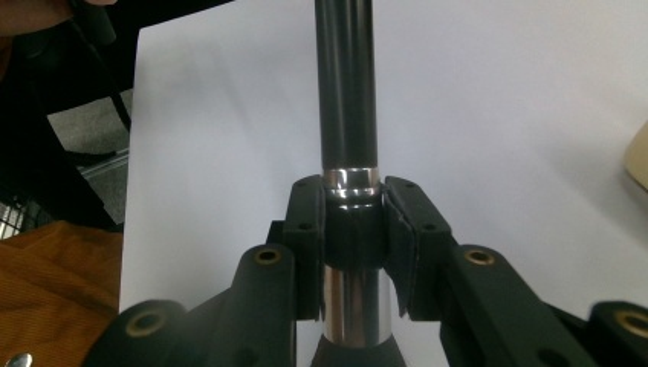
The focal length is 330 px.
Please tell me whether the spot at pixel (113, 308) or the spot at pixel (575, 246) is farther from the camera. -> the spot at pixel (113, 308)
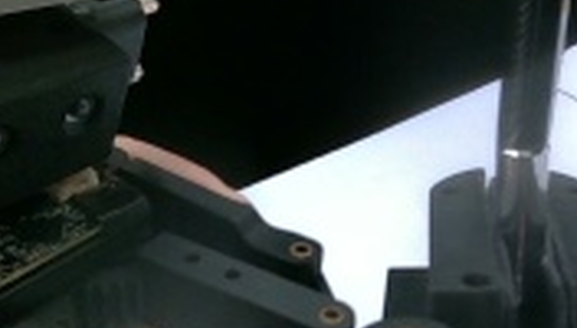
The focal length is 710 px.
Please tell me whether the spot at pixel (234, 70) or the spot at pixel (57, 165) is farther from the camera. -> the spot at pixel (234, 70)
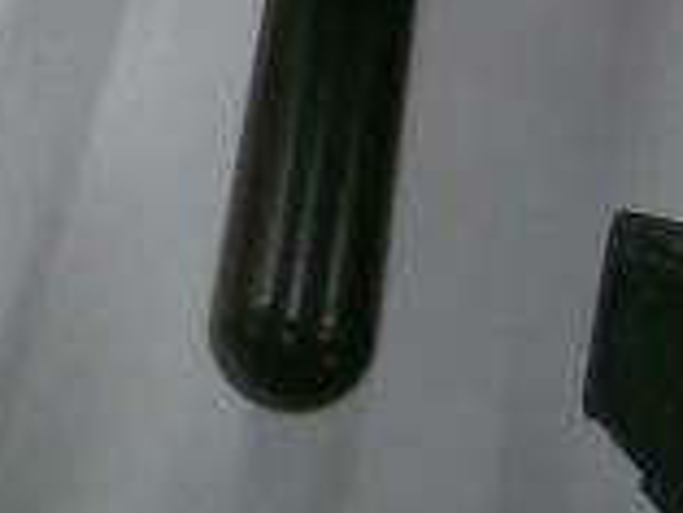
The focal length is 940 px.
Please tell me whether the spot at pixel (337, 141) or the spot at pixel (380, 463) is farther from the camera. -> the spot at pixel (380, 463)
